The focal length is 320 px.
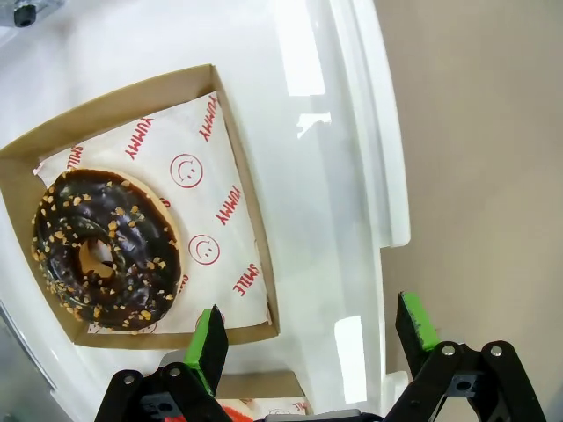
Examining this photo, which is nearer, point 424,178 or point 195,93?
point 195,93

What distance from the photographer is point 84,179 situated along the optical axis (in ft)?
0.443

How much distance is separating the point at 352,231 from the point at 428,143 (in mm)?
64

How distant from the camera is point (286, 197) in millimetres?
160

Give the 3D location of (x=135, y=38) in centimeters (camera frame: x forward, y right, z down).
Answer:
(13.0, -7.2, -8.8)

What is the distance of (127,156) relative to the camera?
0.152 meters

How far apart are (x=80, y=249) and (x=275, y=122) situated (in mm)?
124

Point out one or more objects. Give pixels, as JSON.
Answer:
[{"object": "nut donut", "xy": [105, 250]}]

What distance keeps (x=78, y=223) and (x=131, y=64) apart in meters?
0.084

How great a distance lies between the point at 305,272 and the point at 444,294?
0.099 meters

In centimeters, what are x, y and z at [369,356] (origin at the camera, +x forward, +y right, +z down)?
(19.0, 5.8, 9.3)

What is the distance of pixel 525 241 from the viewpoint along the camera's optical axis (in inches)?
6.99

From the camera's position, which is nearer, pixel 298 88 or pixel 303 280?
pixel 298 88

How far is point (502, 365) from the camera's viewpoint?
0.079 metres

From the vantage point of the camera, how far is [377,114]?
128 millimetres

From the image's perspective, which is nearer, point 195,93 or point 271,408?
point 195,93

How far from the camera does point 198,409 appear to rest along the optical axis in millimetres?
79

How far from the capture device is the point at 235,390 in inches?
7.16
